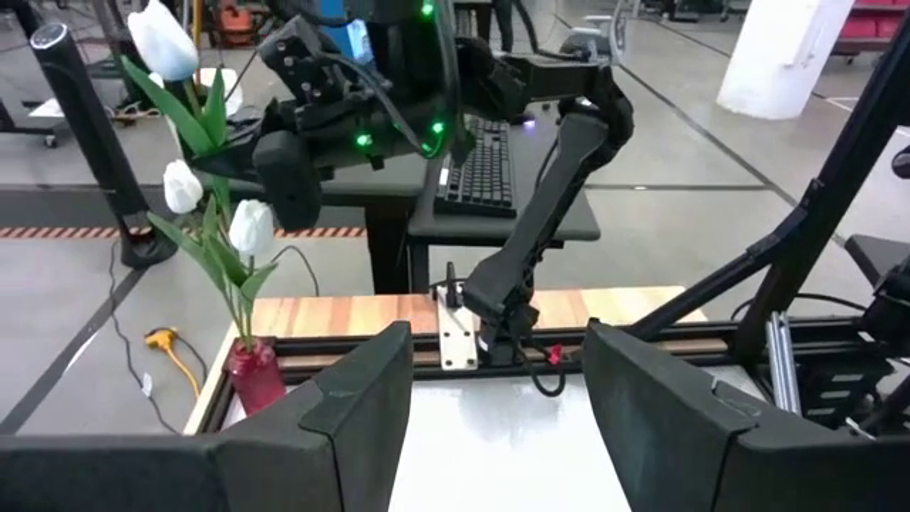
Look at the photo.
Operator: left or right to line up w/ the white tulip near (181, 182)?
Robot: left
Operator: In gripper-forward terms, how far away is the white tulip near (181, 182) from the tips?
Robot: 12.7 inches
